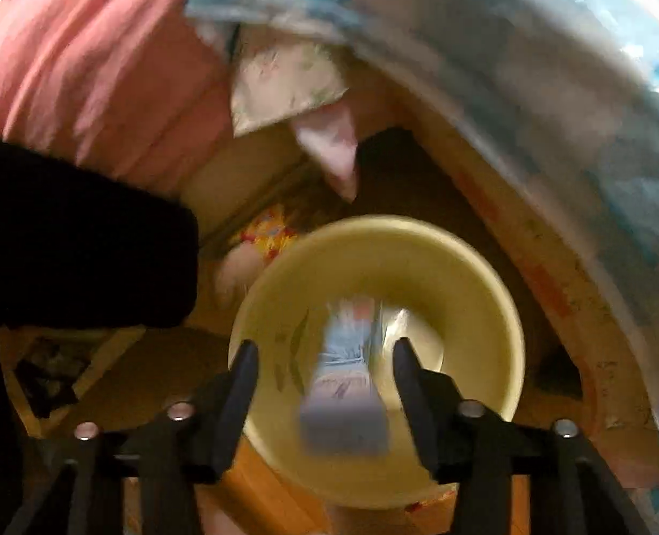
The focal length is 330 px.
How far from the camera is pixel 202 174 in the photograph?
261mm

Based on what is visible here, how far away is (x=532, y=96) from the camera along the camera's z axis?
0.095m

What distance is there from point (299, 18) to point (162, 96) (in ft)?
0.332

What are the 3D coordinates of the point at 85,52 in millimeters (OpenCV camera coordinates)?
(-145, -128, 124)

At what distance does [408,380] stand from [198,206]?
0.264 m

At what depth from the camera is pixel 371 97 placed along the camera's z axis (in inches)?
7.94

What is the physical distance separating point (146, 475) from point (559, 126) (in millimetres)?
160

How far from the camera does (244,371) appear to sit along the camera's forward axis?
95mm

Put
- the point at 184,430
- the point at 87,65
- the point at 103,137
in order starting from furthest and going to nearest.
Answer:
the point at 103,137 > the point at 87,65 > the point at 184,430

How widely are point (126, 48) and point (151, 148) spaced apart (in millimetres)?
80

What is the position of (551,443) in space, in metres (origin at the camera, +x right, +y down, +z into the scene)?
(0.054, 0.043, 0.059)

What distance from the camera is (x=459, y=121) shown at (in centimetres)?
14.0

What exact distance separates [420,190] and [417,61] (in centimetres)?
28.0

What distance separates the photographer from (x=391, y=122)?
228 millimetres

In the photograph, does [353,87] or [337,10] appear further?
[353,87]

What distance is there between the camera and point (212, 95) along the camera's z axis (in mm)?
203

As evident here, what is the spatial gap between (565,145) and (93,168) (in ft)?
0.876

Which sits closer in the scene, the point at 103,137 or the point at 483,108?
the point at 483,108

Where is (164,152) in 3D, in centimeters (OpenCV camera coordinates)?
(-12.2, -8.5, 21.3)

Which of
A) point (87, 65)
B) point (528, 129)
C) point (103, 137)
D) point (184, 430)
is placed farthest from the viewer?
point (103, 137)

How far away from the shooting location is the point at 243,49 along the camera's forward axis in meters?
0.168

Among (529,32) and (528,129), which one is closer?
(529,32)

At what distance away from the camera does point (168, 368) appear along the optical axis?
417 millimetres
